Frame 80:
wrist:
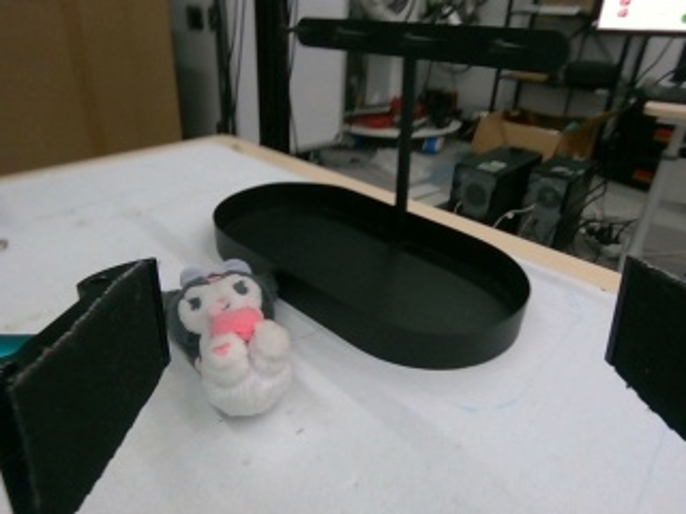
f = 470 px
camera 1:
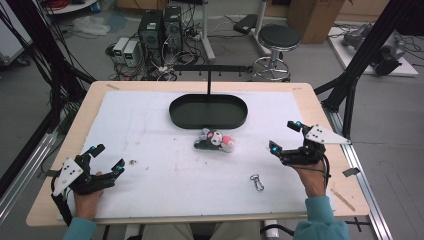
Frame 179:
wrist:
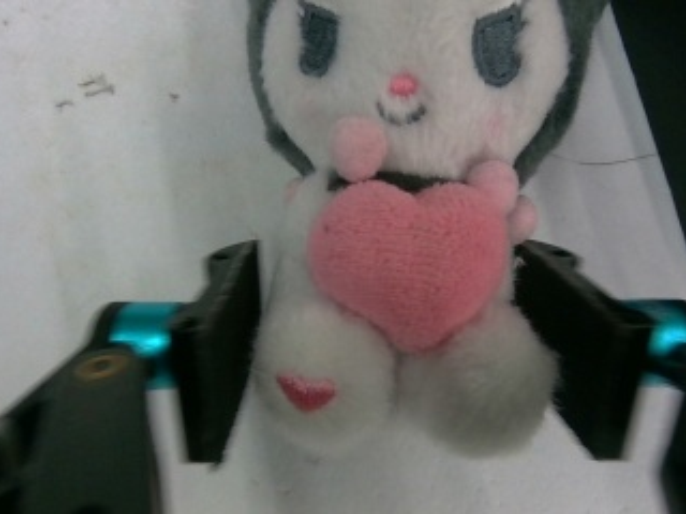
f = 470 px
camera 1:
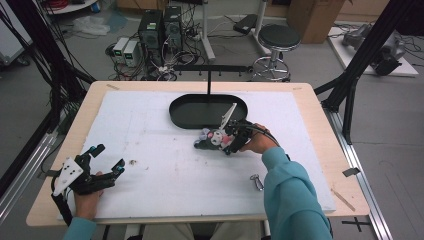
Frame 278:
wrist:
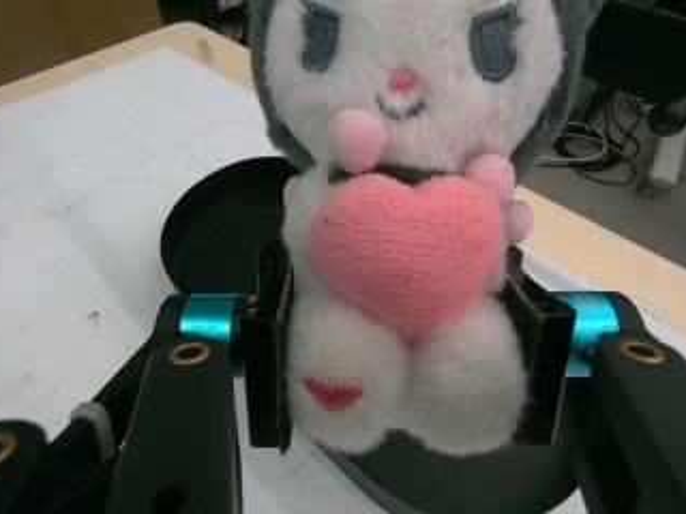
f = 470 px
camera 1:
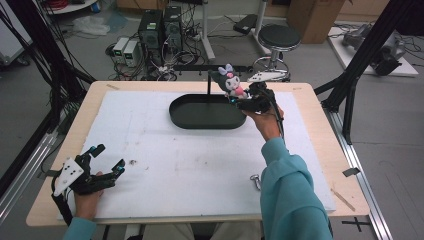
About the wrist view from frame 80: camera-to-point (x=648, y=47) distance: 2.492 meters
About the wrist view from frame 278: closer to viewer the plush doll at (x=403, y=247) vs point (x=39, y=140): the plush doll at (x=403, y=247)
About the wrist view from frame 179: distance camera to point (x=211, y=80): 0.121 meters
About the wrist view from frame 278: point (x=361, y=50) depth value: 0.070 meters
